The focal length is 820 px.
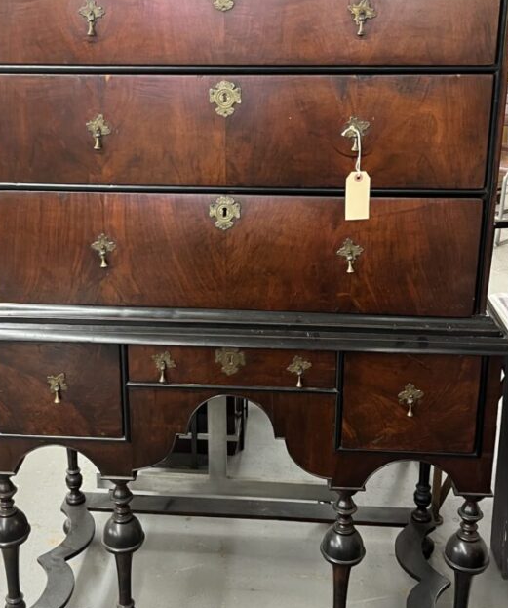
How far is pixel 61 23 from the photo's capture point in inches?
56.5

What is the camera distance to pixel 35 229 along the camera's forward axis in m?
1.56

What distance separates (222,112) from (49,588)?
122 centimetres

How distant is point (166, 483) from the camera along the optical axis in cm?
233

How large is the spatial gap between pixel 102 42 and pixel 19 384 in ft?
2.25

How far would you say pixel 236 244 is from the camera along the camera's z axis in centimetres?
154

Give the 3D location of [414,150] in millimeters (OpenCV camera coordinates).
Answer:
(286, -273, 1458)

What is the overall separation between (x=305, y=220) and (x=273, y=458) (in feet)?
4.69

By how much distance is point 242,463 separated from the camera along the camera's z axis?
2746 millimetres

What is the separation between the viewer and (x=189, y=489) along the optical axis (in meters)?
2.24

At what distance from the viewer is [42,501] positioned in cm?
248

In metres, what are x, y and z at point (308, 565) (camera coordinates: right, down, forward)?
(0.14, 0.69, 2.21)

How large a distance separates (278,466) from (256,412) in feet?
1.15

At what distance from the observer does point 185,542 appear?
2.30 m

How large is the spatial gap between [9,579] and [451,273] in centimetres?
114

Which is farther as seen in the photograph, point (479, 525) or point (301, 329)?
point (479, 525)

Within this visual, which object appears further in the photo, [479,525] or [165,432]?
[479,525]

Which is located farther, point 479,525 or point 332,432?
point 479,525

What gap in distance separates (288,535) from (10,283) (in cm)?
116

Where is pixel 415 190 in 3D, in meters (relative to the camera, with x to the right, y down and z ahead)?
(0.29, -0.20, 1.48)

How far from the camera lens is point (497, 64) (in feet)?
4.59
